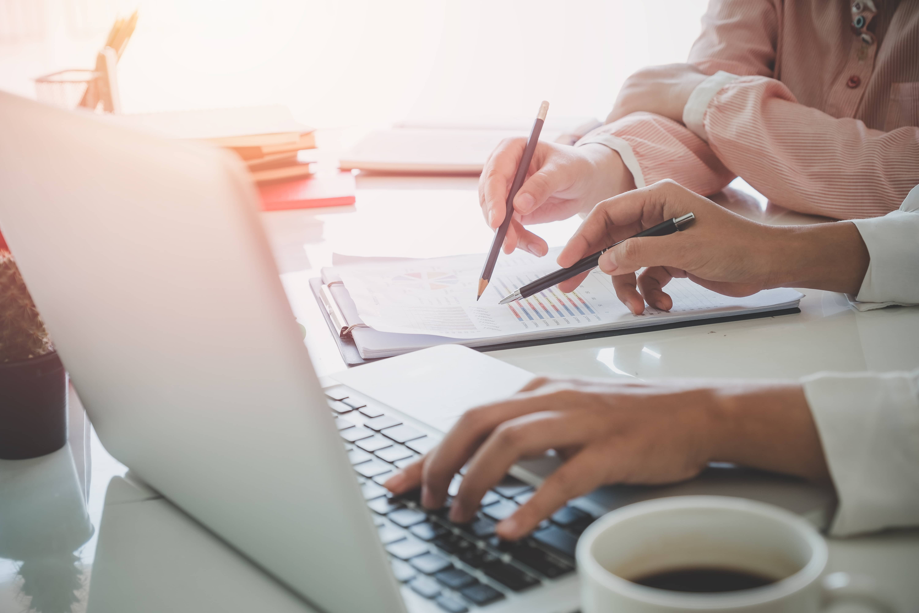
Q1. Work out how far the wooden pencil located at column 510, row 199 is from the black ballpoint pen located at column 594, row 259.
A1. Roughly 104 mm

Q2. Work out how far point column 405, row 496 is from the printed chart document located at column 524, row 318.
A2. Roughly 234 mm

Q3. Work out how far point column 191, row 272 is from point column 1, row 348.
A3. Roughly 207 mm

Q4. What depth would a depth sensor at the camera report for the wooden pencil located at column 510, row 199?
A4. Roughly 801 mm

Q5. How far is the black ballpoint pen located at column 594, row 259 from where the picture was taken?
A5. Roughly 722 mm

